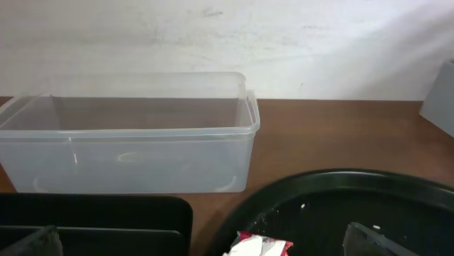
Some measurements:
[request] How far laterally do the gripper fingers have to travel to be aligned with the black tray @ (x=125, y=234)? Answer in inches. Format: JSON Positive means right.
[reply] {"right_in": -3.3}
